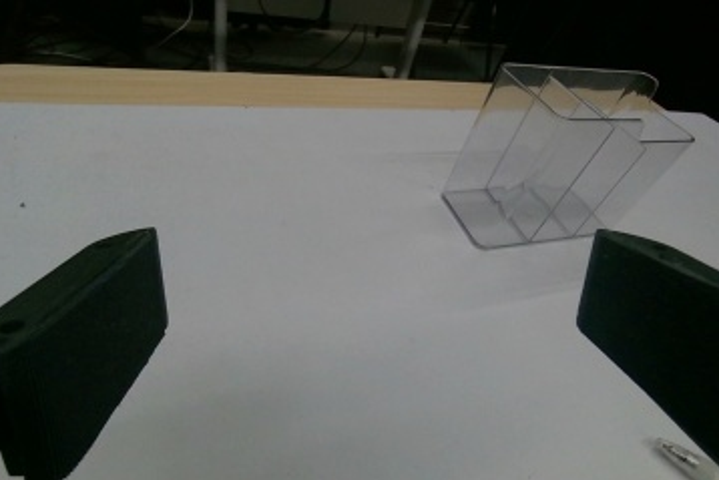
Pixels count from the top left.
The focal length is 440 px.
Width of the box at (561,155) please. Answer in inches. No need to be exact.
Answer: 5 in, roughly.
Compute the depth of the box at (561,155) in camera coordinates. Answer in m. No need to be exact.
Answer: 0.26 m.
